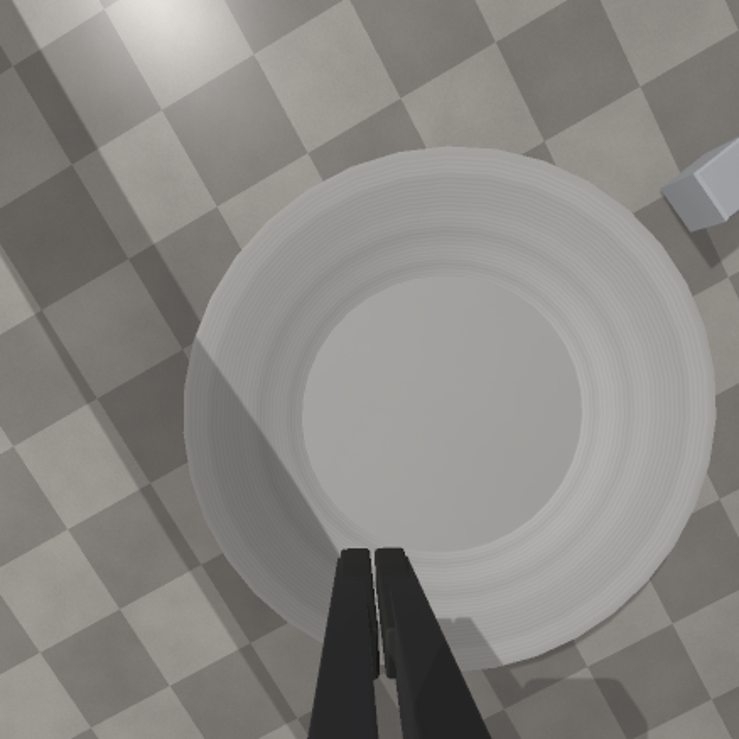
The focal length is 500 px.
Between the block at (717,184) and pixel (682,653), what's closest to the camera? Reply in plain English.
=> The block at (717,184) is closer.
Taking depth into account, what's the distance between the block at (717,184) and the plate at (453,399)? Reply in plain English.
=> approx 12.0 centimeters
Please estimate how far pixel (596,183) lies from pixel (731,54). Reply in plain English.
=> About 6.8 centimeters.
